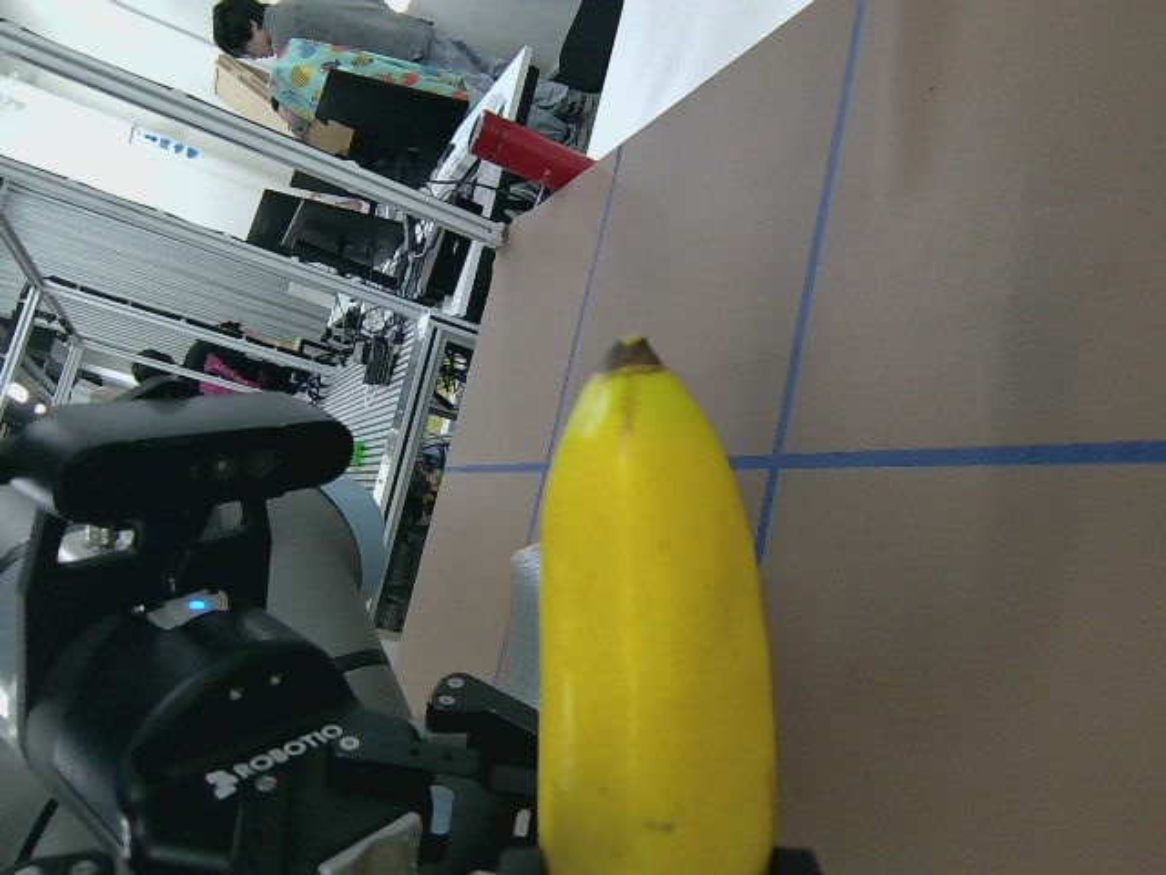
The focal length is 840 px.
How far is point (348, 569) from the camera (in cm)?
38.3
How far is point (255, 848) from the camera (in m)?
0.196
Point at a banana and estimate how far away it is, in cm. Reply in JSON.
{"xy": [658, 770], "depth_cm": 13.2}
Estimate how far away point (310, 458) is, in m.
0.258
